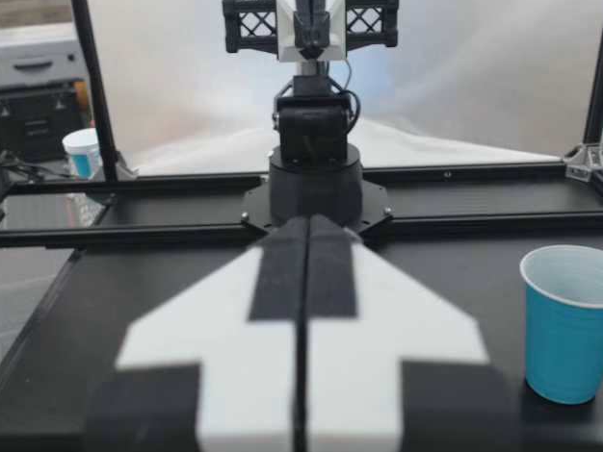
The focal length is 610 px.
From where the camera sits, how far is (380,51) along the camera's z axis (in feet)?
3.141

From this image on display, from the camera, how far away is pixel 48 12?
10.617ft

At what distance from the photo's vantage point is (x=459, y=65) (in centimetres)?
96.8

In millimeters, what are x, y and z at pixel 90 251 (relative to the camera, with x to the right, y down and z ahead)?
(-279, 34, 808)

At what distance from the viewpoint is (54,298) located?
0.709 meters

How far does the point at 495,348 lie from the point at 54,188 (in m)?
0.708

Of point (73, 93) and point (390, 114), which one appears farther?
point (73, 93)

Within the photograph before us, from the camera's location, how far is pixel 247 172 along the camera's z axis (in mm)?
992

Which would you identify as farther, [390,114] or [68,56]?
[68,56]

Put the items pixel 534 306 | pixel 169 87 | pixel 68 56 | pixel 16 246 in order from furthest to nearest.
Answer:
pixel 68 56, pixel 169 87, pixel 16 246, pixel 534 306

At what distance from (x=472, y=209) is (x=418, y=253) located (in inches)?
6.31

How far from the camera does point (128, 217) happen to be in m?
0.897

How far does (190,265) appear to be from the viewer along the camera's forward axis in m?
0.766

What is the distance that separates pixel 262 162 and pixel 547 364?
60.6 centimetres

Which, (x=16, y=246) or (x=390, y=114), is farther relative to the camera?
(x=390, y=114)

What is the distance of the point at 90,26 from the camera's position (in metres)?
0.867

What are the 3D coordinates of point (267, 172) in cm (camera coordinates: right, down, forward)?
(-5.5, -8.6, 99.1)

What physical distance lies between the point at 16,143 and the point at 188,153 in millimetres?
2464

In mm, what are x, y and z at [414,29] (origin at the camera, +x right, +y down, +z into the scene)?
(173, -301, 942)

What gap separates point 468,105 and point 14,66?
2684 millimetres

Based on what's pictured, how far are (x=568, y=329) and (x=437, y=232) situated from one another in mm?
337

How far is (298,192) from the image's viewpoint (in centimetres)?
78.5

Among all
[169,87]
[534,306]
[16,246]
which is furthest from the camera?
[169,87]
